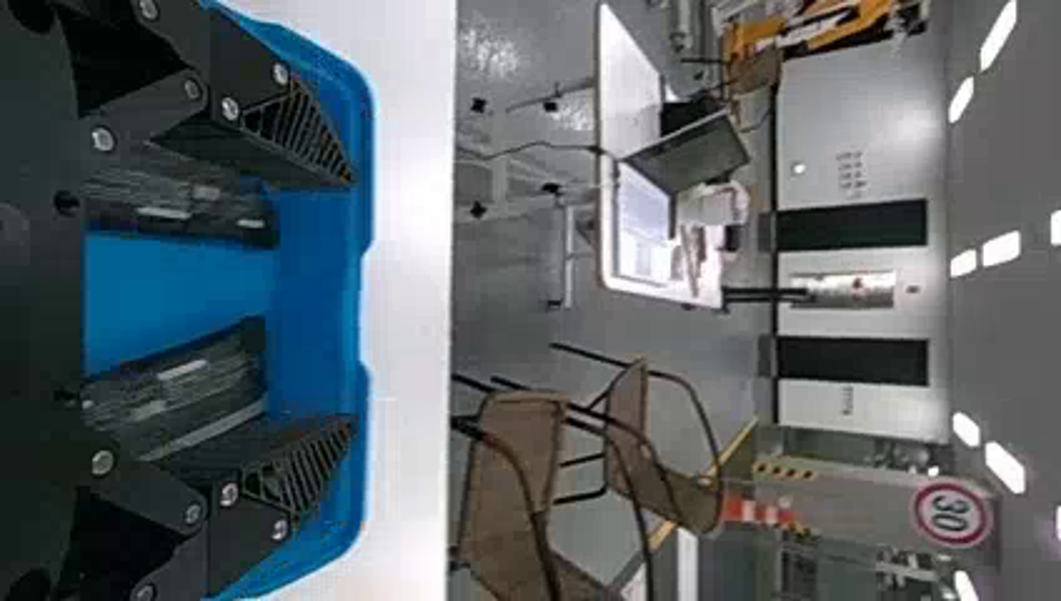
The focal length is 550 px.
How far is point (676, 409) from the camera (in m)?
4.43
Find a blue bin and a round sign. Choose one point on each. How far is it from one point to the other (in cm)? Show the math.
Blue bin: pixel (171, 289), depth ~ 33.0 cm
Round sign: pixel (952, 512), depth ~ 370.0 cm
Difference in the image plane ~ 340.7 cm
Depth difference = 370.0 - 33.0 = 337.0 cm
Straight-line distance = sqrt(difference in the image plane**2 + depth difference**2) = sqrt(340.7**2 + 337.0**2) = 479.2 cm
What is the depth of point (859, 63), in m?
7.51
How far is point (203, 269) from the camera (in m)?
0.35
